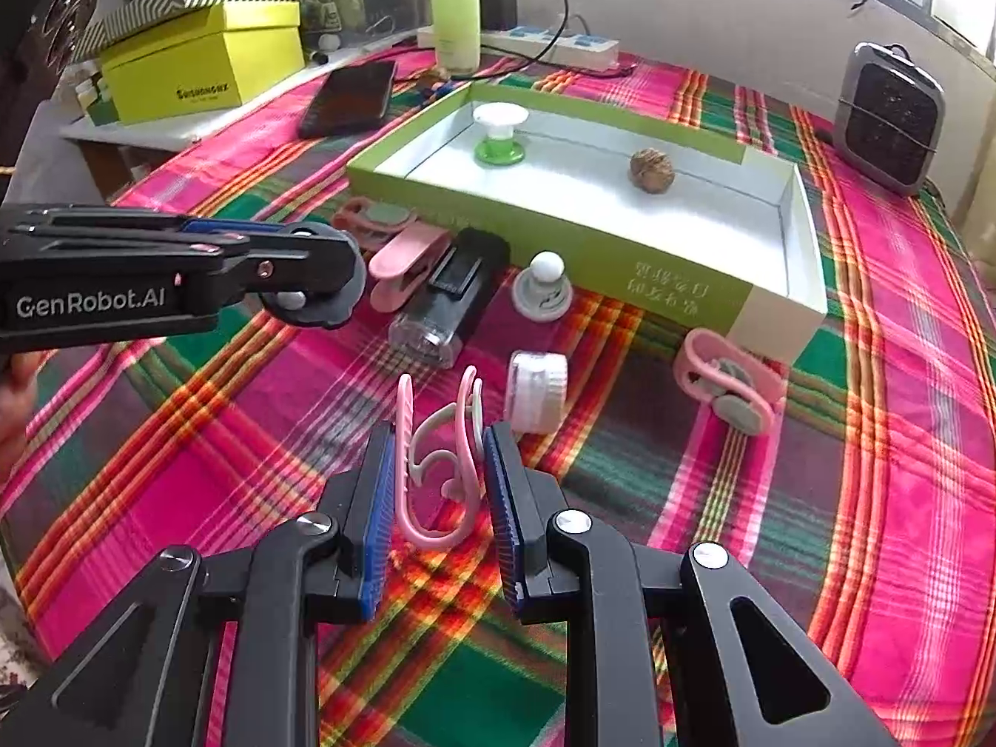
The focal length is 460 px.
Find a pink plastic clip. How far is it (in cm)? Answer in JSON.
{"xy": [400, 268], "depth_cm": 18.9}
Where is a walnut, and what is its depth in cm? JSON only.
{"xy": [651, 171], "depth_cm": 23.6}
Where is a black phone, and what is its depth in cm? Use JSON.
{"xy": [351, 101], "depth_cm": 37.0}
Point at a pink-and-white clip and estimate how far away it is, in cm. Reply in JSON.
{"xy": [462, 488], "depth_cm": 10.9}
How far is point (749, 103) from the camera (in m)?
0.375
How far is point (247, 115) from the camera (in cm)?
41.8
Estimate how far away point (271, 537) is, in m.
0.072
